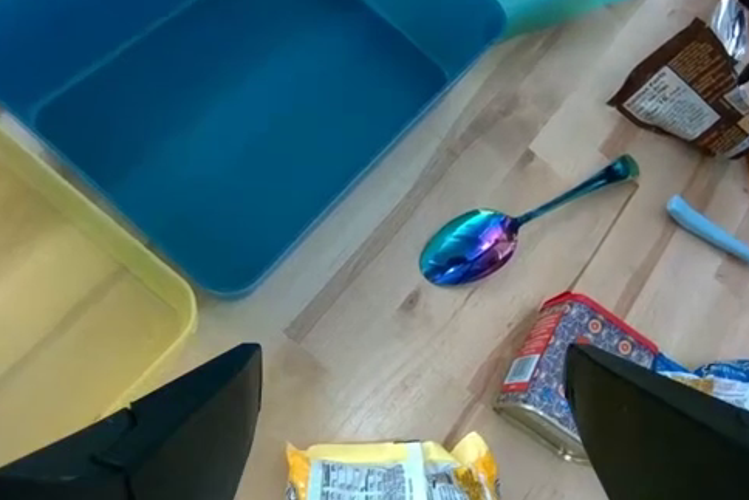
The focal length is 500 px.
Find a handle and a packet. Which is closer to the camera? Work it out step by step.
Handle: pixel (698, 225), depth ≈ 38.0 cm
Packet: pixel (383, 496), depth ≈ 25.2 cm
Compare the depths: 25.2 < 38.0
Answer: packet
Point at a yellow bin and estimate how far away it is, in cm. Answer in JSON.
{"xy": [34, 316], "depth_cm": 26.5}
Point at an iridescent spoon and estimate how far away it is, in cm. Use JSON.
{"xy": [471, 246], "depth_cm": 31.9}
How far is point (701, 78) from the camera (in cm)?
36.1
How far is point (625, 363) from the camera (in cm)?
9.5
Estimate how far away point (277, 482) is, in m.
0.272
